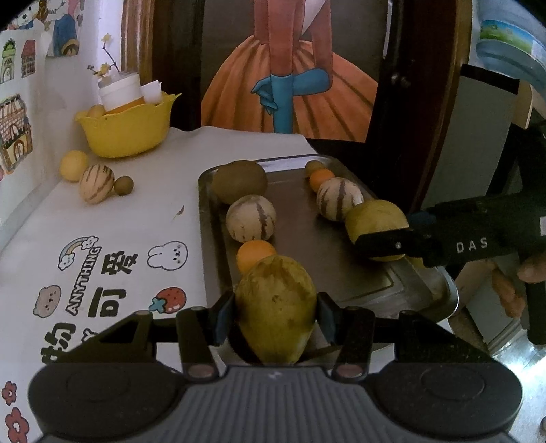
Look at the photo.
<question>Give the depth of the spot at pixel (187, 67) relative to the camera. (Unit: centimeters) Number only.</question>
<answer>60.1</answer>
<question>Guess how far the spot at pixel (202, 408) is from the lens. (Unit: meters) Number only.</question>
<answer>0.044</answer>
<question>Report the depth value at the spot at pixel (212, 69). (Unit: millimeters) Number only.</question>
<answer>623</answer>
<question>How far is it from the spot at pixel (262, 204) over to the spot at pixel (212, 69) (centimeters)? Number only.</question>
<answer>64.3</answer>
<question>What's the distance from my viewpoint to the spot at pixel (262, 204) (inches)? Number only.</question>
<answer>8.9</answer>
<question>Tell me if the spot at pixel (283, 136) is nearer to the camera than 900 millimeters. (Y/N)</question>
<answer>Y</answer>
